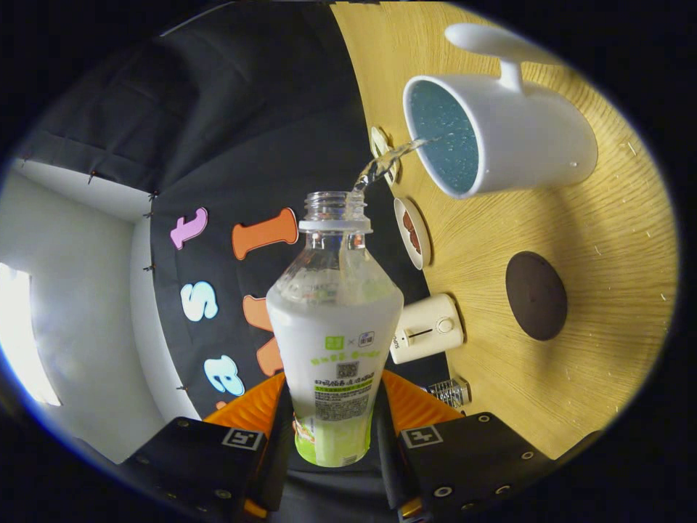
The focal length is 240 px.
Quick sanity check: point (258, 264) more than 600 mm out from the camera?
Yes

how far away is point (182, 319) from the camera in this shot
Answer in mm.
935 mm

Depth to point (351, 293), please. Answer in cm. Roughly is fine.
8 cm

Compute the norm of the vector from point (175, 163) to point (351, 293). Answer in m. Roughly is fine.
1.63 m

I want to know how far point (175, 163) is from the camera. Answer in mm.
1073 mm

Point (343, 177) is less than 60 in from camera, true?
Yes

